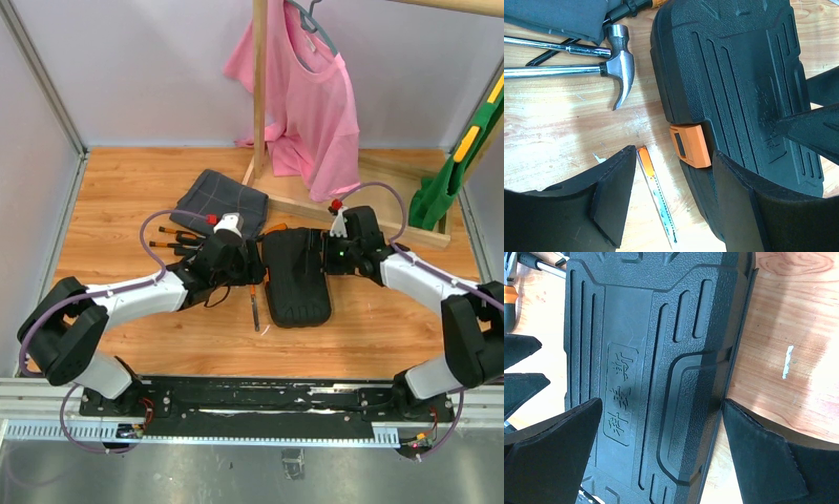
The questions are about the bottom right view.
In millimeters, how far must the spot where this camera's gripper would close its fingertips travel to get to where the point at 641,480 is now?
68

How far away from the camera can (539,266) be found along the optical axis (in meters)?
0.25

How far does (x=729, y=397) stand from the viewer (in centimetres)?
18.3

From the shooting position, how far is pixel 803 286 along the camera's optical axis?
14.2 centimetres

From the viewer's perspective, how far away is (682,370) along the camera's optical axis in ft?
0.42

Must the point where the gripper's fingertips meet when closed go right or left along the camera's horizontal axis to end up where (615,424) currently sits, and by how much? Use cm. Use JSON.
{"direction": "left", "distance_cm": 3.7}

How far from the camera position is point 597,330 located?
0.504 feet

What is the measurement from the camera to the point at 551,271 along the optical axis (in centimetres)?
24.7

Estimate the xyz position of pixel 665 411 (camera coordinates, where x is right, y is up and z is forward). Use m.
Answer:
(-0.003, -0.024, 0.139)

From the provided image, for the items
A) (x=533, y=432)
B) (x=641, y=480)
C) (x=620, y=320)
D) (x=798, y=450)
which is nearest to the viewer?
(x=798, y=450)

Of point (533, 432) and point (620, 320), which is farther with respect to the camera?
point (620, 320)

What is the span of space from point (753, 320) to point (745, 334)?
0.51 inches

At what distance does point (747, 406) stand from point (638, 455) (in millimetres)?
100

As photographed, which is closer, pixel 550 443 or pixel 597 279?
pixel 550 443

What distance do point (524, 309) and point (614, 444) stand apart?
279mm

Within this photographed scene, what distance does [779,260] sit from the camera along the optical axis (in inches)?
5.73

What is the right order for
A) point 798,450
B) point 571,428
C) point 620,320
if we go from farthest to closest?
1. point 620,320
2. point 571,428
3. point 798,450

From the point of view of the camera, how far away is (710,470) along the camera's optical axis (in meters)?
0.21

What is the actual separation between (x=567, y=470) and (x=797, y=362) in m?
0.17

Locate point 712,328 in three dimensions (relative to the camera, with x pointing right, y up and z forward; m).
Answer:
(0.024, 0.027, 0.114)

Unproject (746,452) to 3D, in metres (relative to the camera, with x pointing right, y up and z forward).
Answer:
(0.040, -0.039, 0.105)

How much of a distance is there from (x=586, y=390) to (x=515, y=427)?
350 millimetres

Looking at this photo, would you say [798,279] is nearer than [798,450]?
No

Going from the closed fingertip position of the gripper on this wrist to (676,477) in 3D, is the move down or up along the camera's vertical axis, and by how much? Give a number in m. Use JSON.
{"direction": "down", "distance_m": 0.054}

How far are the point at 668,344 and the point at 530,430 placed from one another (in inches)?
3.30

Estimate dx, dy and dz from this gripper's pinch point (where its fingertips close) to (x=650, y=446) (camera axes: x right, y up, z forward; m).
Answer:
(-0.008, -0.032, 0.002)

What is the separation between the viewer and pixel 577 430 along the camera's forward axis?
113mm
